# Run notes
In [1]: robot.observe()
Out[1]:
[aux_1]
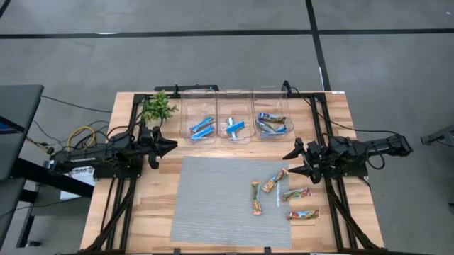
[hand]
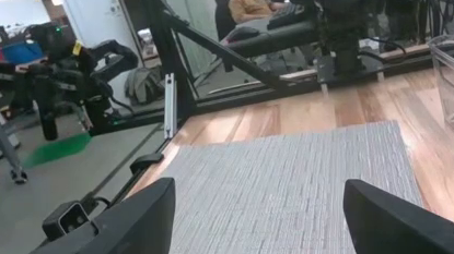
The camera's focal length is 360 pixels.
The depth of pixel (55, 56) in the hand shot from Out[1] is 75.9 cm.
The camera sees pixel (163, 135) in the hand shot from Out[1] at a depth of 74.5 cm.
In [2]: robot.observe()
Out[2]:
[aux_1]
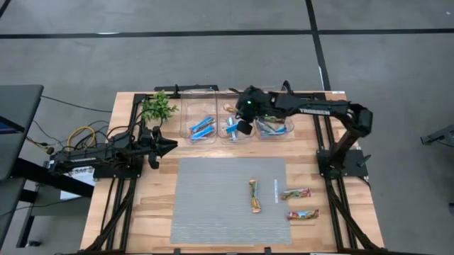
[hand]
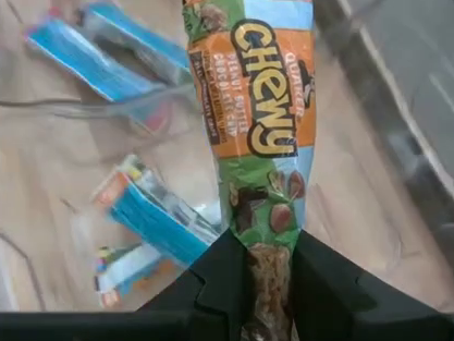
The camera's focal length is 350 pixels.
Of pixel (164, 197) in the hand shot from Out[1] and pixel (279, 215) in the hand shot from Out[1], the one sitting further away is pixel (279, 215) in the hand shot from Out[1].
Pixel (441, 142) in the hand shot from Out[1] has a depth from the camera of 42.8 cm.
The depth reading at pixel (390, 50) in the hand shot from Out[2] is 33.4 cm.
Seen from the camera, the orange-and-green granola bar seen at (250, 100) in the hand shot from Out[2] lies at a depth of 8.3 cm.
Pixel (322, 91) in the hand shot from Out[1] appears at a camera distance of 71.2 cm.
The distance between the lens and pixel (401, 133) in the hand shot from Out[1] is 47.4 cm.
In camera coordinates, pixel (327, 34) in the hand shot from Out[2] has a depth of 33.1 cm.
